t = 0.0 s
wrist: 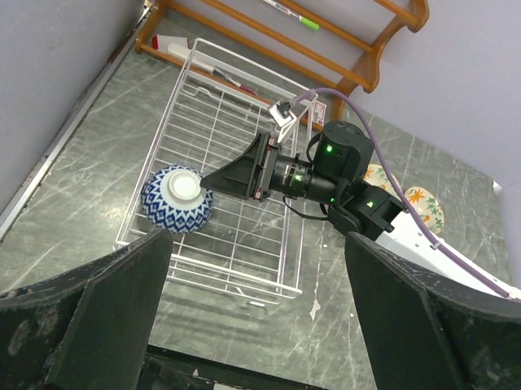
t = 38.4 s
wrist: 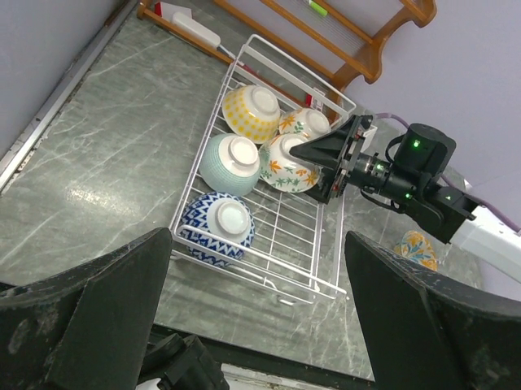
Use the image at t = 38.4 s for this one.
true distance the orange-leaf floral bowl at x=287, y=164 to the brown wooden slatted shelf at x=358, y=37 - 17 inches
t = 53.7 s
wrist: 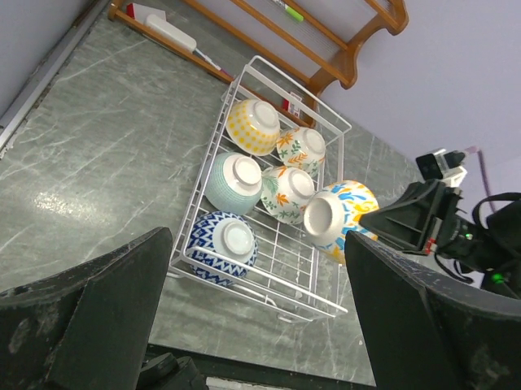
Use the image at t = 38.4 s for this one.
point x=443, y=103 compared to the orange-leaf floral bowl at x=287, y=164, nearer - the orange-leaf floral bowl at x=287, y=164
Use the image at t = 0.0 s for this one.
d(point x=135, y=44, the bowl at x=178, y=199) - 15 inches
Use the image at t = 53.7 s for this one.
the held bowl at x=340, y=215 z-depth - 16 inches
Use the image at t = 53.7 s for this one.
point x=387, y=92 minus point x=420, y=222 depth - 18 inches
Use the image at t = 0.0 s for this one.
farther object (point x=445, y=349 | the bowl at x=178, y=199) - the bowl at x=178, y=199
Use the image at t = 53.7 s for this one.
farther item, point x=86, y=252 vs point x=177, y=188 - point x=177, y=188
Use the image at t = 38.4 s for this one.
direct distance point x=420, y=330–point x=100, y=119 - 21 inches
